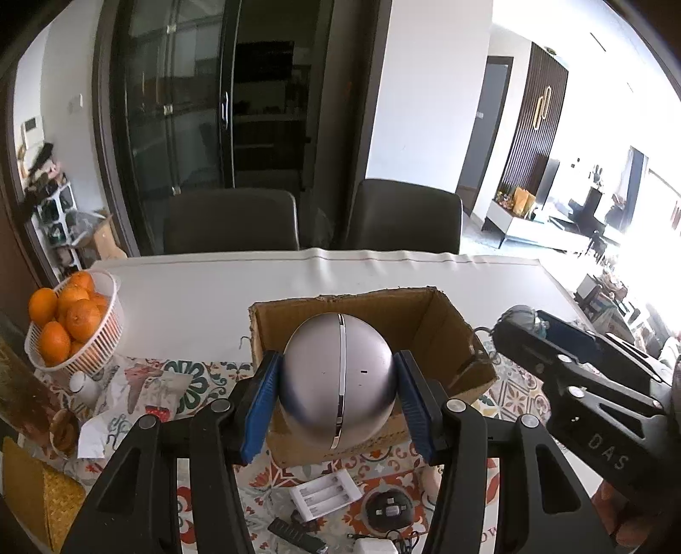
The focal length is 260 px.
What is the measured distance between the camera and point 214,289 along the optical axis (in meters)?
0.48

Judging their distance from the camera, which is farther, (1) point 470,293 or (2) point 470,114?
(2) point 470,114

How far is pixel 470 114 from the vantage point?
3.586 feet

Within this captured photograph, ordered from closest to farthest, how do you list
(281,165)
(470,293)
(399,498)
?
(399,498)
(470,293)
(281,165)

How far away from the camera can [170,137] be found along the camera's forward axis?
40.98 inches

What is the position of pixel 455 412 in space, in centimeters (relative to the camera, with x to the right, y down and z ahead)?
(3.7, 3.9, 7.1)

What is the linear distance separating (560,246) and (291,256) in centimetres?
340.5

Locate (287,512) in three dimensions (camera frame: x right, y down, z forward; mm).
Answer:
(-60, 265, 223)

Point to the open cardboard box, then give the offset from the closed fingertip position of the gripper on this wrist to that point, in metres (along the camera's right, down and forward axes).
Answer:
[442, 323], offset (0.136, 0.009, 0.186)

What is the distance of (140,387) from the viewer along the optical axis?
0.25 m

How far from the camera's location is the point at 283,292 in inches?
19.70

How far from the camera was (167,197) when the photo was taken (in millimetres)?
1279

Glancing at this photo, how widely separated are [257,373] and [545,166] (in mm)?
3408

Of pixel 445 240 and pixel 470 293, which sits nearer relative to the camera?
pixel 470 293

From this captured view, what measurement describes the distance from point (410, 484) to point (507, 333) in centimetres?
27.4

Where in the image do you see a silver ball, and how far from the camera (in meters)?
(336, 385), 0.095 meters

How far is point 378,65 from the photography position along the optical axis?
2.928ft

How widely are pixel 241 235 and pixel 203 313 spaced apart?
242 millimetres

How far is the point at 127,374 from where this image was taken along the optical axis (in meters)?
0.26
